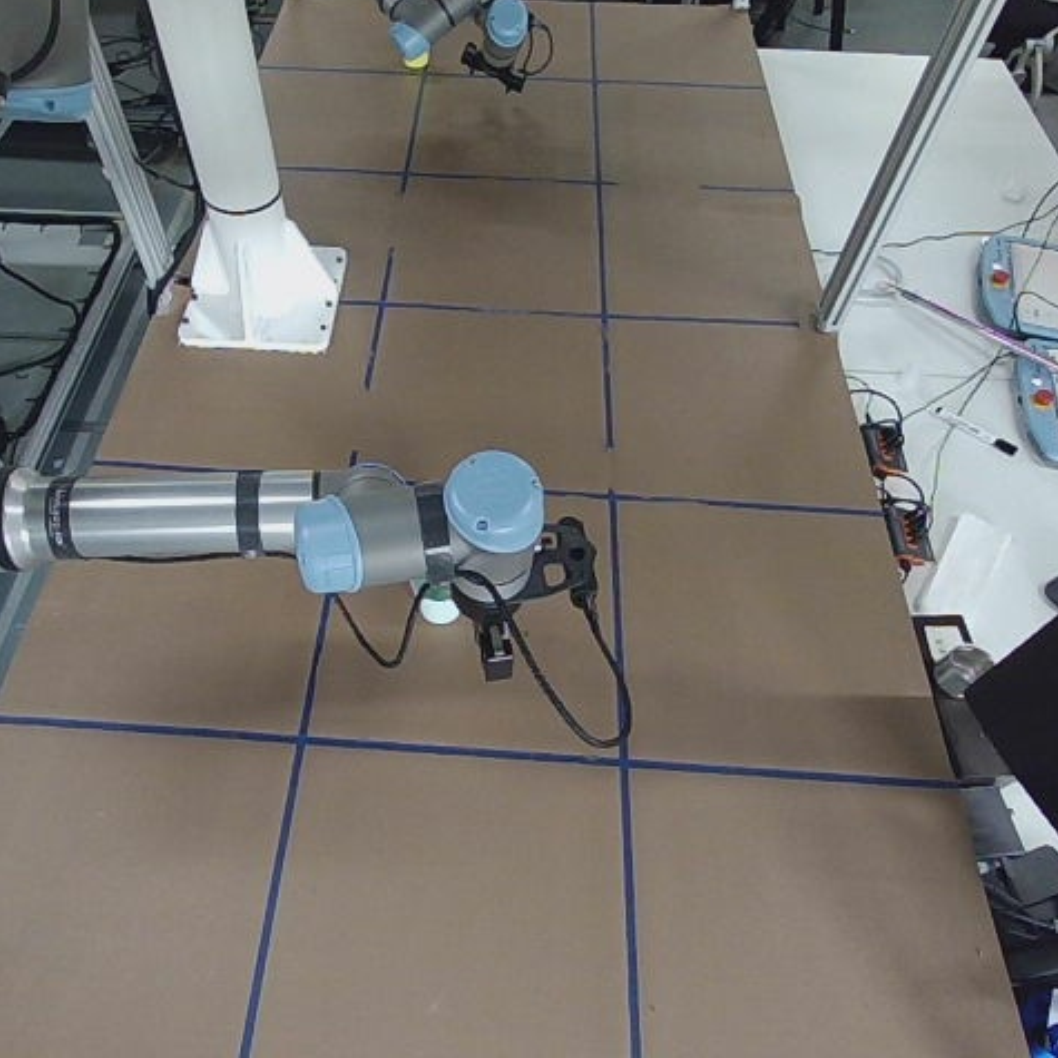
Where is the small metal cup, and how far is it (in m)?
(958, 669), 1.088 m
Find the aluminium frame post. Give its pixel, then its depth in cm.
(903, 179), 118.4 cm
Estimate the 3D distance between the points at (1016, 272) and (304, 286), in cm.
140.6
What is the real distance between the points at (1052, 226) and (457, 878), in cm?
181.7
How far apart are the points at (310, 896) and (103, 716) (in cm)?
35.1
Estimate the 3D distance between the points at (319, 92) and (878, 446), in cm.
143.2
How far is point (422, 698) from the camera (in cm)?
105.6
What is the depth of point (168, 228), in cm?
139.5
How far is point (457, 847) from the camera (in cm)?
95.3
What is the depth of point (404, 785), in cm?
99.1
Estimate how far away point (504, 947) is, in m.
0.891
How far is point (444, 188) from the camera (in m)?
1.693
